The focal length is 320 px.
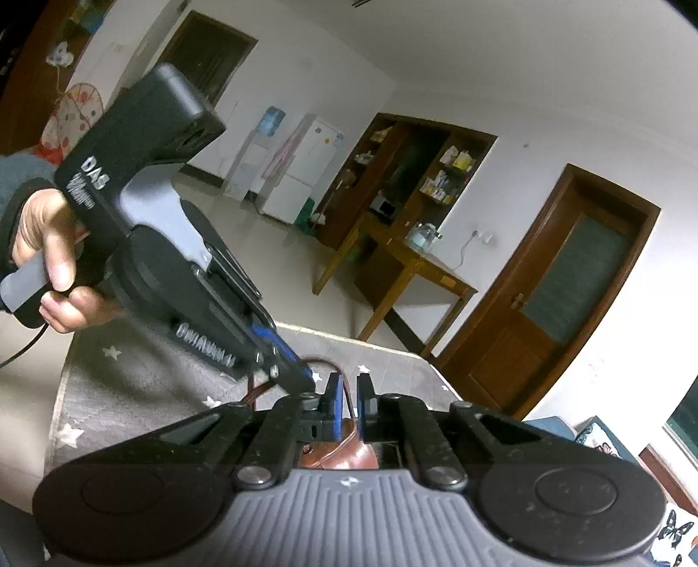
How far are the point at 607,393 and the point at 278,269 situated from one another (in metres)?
2.620

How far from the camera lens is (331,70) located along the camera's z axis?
349.7cm

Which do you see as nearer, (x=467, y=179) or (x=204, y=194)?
(x=467, y=179)

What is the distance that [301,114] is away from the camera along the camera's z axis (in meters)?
3.734

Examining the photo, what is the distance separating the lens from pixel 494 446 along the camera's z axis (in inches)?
2.43

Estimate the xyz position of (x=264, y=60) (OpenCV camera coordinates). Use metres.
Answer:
(-1.066, -3.039, 3.144)

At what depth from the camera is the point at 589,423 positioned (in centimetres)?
136.9

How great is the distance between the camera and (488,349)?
2438 millimetres

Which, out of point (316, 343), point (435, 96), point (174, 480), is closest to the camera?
point (174, 480)

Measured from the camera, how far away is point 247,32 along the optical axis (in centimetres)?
284.8

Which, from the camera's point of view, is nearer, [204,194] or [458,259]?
[458,259]

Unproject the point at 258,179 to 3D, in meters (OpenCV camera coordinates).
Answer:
(-1.201, -1.636, 3.976)

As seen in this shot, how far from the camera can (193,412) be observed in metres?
0.274

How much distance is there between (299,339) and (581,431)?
1.748m

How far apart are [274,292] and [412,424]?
2260mm

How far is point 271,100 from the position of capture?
137.28 inches

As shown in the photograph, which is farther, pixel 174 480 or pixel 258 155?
pixel 258 155

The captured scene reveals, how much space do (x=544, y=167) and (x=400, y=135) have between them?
2.222 meters

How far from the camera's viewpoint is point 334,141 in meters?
3.748

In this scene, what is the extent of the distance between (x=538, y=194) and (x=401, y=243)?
124.4cm

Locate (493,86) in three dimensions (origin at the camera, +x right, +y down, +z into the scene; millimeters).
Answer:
(1444, -2161, 2471)

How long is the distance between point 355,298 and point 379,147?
2.364 meters

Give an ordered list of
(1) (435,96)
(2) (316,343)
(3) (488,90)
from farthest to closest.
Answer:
1. (1) (435,96)
2. (3) (488,90)
3. (2) (316,343)
